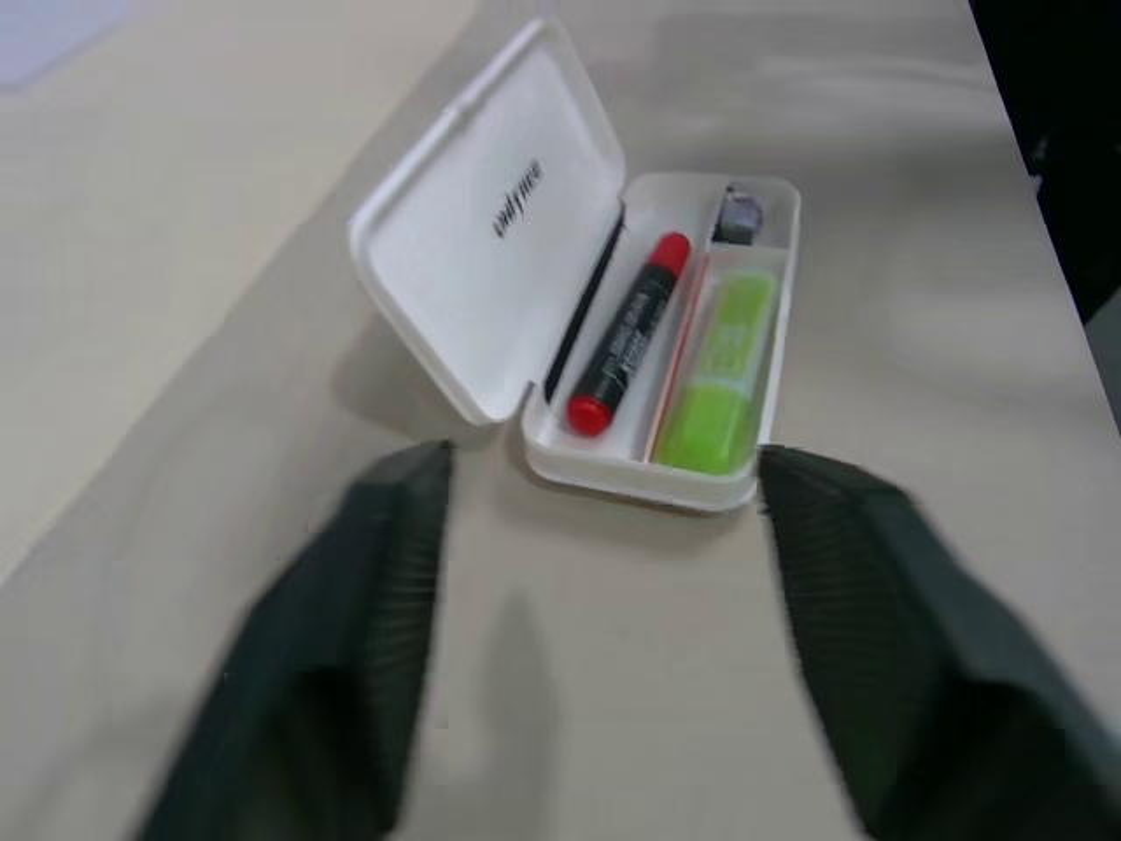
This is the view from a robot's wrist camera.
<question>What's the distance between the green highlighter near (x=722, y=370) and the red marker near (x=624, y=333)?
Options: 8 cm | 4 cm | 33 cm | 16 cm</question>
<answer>4 cm</answer>
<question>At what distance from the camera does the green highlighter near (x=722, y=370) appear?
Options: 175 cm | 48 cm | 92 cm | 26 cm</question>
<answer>26 cm</answer>
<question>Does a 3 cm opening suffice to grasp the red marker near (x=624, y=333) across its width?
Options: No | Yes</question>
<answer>Yes</answer>
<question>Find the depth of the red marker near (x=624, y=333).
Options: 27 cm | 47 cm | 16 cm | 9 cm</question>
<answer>27 cm</answer>
